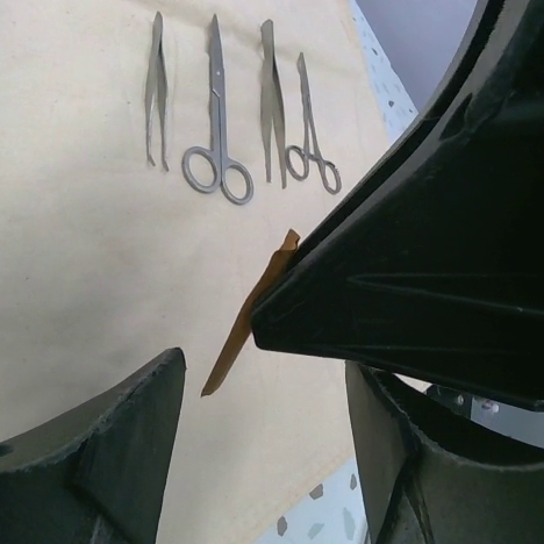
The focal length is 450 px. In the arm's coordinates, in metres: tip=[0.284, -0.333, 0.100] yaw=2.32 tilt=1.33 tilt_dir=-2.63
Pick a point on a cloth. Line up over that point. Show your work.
Cloth: at (70, 260)
Spot straight below the gripper: (266, 354)
Gap right in the image ≈ -0.039 m
Gap up in the image ≈ 0.049 m
Image right, in the arm's axes = (cos(yaw), sin(yaw)) = (cos(2.32), sin(2.32)) = (-0.681, 0.732)
Image up, in the arm's axes = (-sin(yaw), cos(yaw)) = (-0.732, -0.681)
Move = gap right × image right + gap up × image up = -0.039 × (-0.681, 0.732) + 0.049 × (-0.732, -0.681) = (-0.009, -0.062) m
Target = tip + move = (0.284, -0.333) + (-0.009, -0.062) = (0.275, -0.395) m
Distance to move = √((-0.009)² + (-0.062)²) = 0.063 m
Lined up before the move (within 0.02 m)? 0.063 ≥ 0.02, so no
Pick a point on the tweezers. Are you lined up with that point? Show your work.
Tweezers: at (156, 88)
Spot straight below the gripper: (266, 354)
Gap right in the image ≈ -0.012 m
Gap up in the image ≈ 0.166 m
Image right, in the arm's axes = (cos(yaw), sin(yaw)) = (cos(2.32), sin(2.32)) = (-0.681, 0.732)
Image up, in the arm's axes = (-sin(yaw), cos(yaw)) = (-0.732, -0.681)
Move = gap right × image right + gap up × image up = -0.012 × (-0.681, 0.732) + 0.166 × (-0.732, -0.681) = (-0.113, -0.122) m
Target = tip + move = (0.284, -0.333) + (-0.113, -0.122) = (0.171, -0.455) m
Distance to move = √((-0.113)² + (-0.122)²) = 0.166 m
Lined up (within 0.02 m)? 0.166 ≥ 0.02, so no
